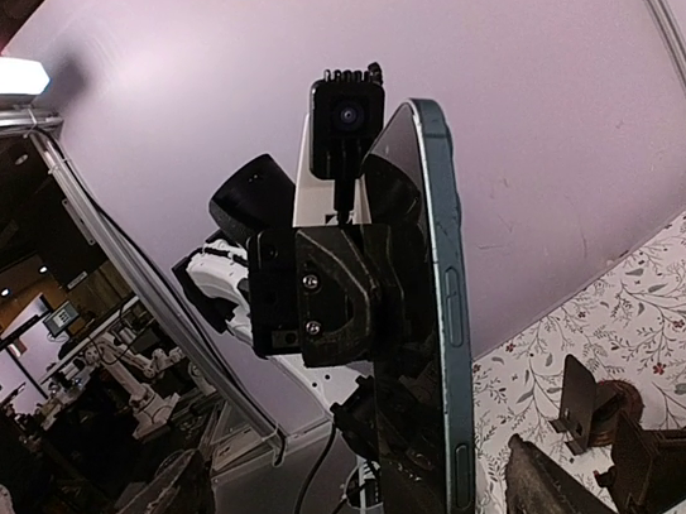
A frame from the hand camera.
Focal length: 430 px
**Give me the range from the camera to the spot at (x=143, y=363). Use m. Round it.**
1.16 metres

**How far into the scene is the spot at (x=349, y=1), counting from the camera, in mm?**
564 millimetres

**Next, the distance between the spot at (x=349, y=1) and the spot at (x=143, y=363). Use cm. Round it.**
110 centimetres

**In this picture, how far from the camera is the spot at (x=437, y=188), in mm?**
93 millimetres

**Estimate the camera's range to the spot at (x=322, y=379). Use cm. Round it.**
49 centimetres

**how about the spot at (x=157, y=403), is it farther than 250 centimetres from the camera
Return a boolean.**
false

